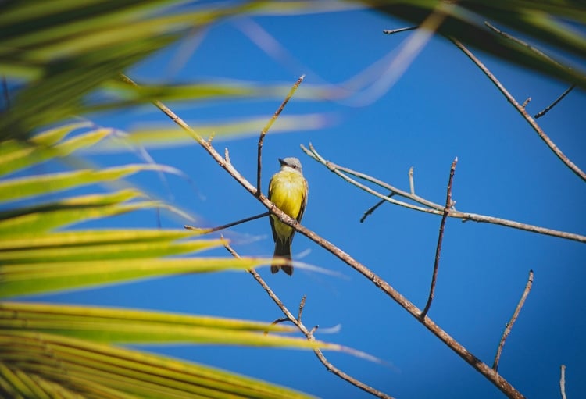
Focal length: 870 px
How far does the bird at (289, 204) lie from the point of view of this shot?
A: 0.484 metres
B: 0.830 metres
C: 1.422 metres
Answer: C
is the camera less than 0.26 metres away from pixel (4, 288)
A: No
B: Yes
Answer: A
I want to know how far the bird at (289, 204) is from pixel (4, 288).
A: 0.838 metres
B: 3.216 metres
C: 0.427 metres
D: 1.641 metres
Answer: A
